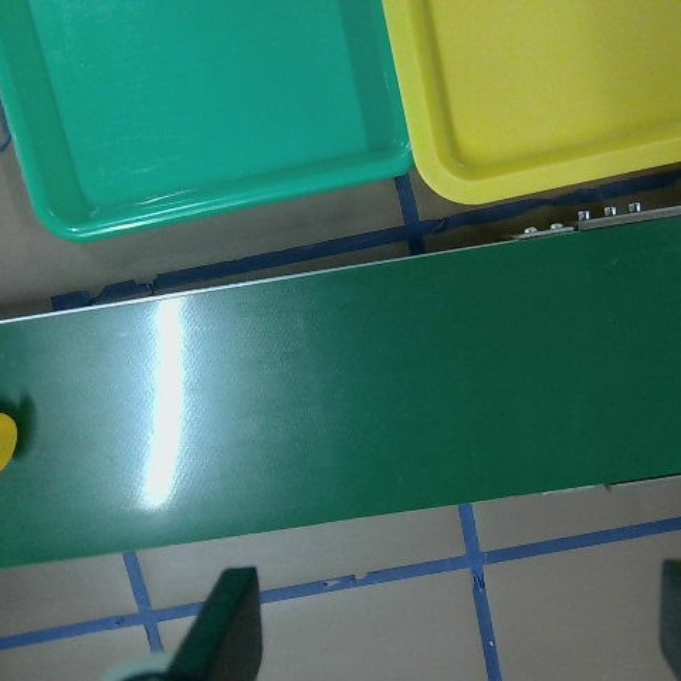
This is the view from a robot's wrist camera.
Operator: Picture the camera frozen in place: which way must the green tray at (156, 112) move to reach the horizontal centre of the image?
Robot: right
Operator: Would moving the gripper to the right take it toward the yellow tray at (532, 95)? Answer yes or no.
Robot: Yes
